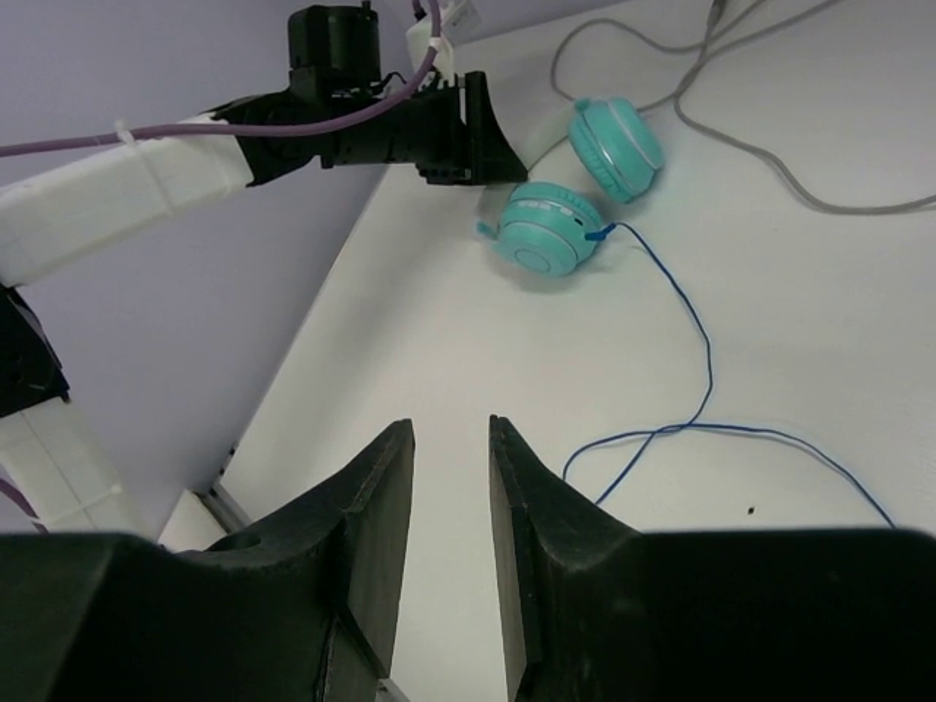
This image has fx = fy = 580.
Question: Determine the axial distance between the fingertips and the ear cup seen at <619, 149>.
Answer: That'd be 327 mm.

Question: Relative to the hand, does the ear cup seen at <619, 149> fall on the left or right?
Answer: From what I can see, right.

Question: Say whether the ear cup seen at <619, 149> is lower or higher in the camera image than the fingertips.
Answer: In the camera image, the ear cup seen at <619, 149> appears higher than the fingertips.

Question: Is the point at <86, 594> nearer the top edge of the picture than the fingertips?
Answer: No.

